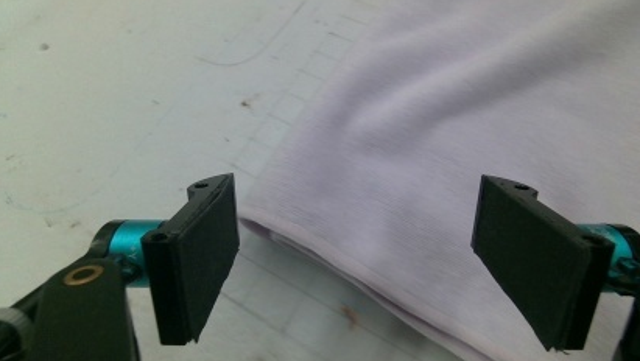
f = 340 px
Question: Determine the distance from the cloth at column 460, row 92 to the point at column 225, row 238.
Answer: 17.7 centimeters

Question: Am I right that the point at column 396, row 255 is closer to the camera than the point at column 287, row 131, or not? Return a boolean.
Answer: True

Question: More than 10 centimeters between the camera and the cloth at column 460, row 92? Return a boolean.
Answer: True

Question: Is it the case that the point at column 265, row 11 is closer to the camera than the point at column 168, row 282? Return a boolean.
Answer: False

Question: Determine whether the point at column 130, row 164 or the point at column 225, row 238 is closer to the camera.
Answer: The point at column 225, row 238

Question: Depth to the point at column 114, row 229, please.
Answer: 7.9 centimeters

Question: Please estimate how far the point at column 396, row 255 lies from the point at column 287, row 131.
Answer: 9.4 centimeters

